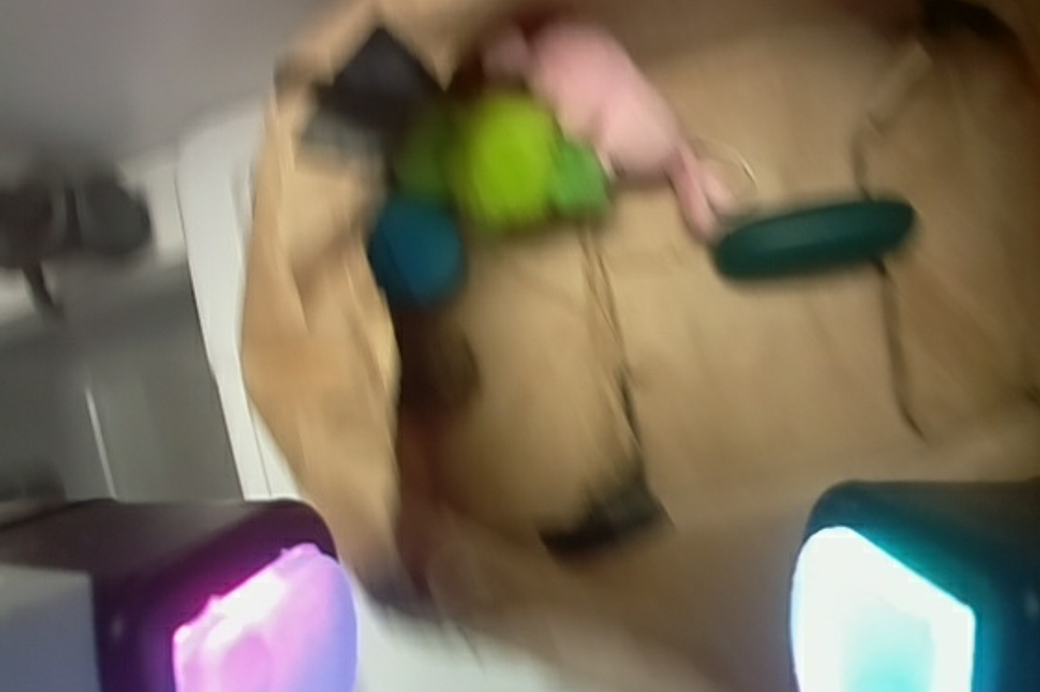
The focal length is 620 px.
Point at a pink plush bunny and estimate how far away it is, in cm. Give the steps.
Location: (610, 101)
Edge pixels: (510, 22), (730, 203)
Span in the image = sqrt((730 - 510)^2 + (203 - 22)^2) = 285 px
True span: about 10.1 cm
Distance = focal length * true span / span in the image = 620 * 10.1 / 285 = 22.0 cm
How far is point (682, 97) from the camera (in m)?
0.24
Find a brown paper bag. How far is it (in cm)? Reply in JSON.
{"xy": [1027, 149], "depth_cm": 21.5}
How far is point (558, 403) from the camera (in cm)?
23.6
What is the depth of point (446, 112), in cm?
20.6
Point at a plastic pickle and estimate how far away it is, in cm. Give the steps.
Location: (814, 238)
Edge pixels: (714, 254), (913, 223)
Span in the image = sqrt((913 - 714)^2 + (254 - 223)^2) = 201 px
True span: about 6.9 cm
Distance = focal length * true span / span in the image = 620 * 6.9 / 201 = 21.3 cm
